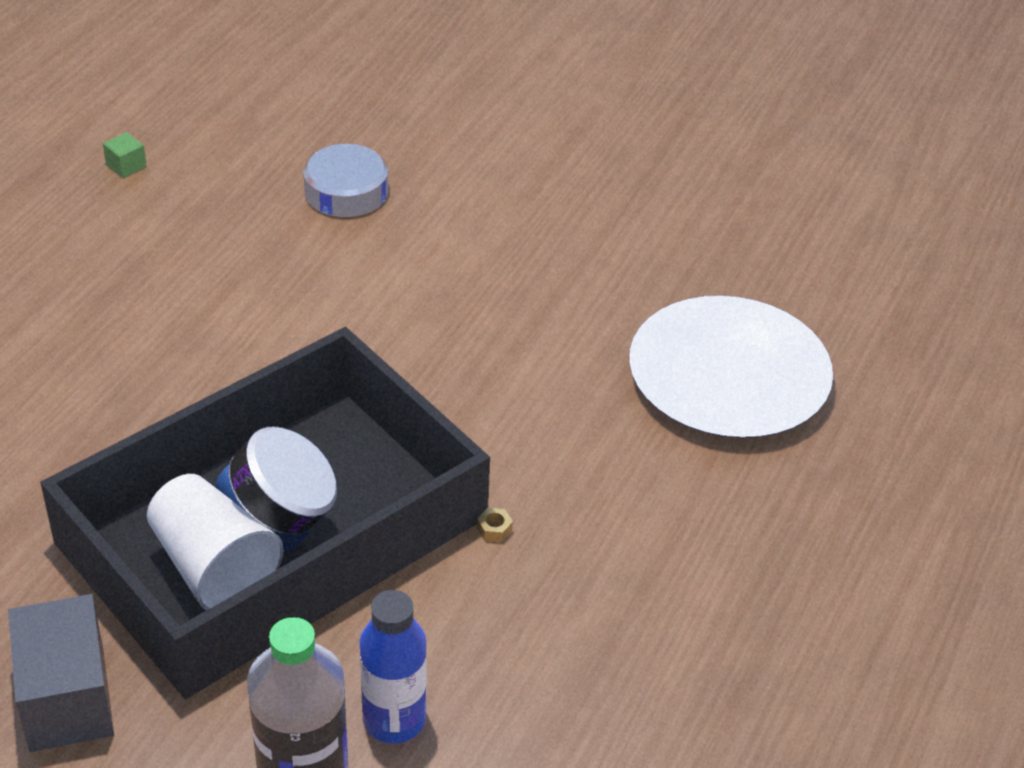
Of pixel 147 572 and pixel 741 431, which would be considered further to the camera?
pixel 741 431

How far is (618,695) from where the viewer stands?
4.445ft

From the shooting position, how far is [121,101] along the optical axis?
188.8cm

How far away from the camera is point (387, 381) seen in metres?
1.496

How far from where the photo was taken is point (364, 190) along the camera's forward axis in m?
1.740

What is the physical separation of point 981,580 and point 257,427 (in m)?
0.628

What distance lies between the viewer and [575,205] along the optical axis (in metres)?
1.788

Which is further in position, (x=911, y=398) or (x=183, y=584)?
(x=911, y=398)

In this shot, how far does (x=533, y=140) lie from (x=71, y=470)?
68.2cm

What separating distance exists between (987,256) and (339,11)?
2.601 ft

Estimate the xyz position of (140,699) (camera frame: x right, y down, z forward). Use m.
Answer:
(-0.284, 0.241, 1.336)

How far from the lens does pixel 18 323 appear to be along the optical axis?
1.631 m

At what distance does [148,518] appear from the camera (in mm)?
1405

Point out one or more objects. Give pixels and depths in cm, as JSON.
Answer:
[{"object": "cube", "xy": [124, 155], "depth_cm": 177.5}]

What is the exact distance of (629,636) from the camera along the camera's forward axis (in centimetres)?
139.6

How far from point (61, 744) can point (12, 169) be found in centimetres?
71.8

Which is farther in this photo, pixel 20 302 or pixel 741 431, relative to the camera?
pixel 20 302

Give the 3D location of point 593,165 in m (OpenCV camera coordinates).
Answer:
(0.086, -0.230, 1.838)
